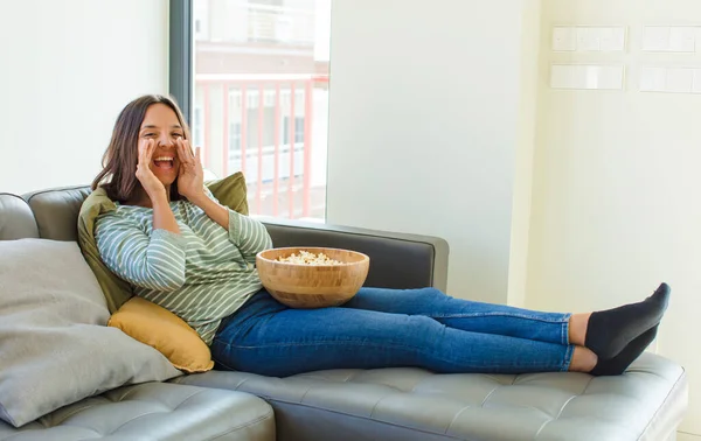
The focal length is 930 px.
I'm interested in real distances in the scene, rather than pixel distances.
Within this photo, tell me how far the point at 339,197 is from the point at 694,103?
1.23 meters

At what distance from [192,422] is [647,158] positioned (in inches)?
70.2

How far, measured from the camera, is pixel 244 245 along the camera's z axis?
258 cm

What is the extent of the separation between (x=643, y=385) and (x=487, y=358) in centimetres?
36

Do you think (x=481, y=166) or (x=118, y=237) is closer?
(x=118, y=237)

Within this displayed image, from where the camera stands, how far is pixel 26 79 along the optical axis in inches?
125

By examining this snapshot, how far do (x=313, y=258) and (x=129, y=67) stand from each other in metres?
1.49

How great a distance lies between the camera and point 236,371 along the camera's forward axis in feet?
7.64

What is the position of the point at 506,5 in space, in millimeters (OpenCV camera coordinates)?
(499, -690, 2965)

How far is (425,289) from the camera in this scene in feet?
8.15

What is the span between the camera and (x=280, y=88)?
3684 millimetres

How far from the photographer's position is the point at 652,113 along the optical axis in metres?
2.95

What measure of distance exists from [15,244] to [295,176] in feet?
5.55

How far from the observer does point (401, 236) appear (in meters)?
2.74

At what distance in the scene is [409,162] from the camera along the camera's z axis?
10.5 feet

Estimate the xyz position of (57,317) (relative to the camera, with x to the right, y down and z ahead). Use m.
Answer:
(-0.66, 0.22, 2.10)

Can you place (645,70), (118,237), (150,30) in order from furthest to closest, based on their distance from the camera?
(150,30), (645,70), (118,237)

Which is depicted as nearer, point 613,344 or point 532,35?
point 613,344

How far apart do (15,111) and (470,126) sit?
154 cm

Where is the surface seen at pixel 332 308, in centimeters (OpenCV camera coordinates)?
(-5, 23, 238)

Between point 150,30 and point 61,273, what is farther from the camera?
point 150,30

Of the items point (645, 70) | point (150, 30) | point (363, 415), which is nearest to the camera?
point (363, 415)

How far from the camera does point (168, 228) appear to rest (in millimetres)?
2379
